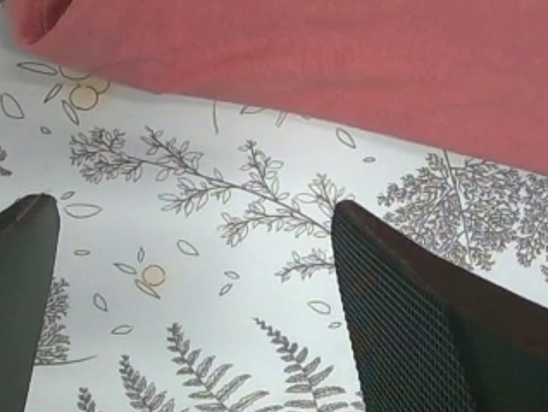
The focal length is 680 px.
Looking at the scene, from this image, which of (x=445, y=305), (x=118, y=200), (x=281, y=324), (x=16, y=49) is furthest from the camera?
(x=281, y=324)

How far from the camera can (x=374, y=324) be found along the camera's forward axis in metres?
0.119

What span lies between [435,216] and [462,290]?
14.4 centimetres

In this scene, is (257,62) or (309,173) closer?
(257,62)

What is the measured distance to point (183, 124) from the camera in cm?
20.7

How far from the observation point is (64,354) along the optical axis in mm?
221

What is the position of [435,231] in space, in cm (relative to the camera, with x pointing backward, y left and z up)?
(-24.1, -5.5, -0.8)

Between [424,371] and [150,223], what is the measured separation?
0.442 ft

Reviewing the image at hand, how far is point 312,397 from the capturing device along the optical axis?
0.820 feet

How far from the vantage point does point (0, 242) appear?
0.358 feet

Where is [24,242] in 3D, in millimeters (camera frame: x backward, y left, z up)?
(-122, 46, -7)

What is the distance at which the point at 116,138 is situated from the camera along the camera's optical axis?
20.3cm

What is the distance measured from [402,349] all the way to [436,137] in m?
0.130

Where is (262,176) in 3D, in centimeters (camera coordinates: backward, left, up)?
(-21.9, 0.4, 1.0)

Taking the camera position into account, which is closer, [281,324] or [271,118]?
[271,118]

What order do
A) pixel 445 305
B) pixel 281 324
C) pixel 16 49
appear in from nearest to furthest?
pixel 445 305, pixel 16 49, pixel 281 324

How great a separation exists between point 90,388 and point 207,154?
0.089 m

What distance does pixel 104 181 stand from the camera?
8.14 inches

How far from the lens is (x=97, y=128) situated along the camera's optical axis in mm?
201

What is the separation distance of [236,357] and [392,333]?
0.135 metres

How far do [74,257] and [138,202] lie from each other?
0.088ft

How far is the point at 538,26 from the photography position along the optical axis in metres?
0.214

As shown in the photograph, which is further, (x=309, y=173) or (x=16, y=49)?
(x=309, y=173)
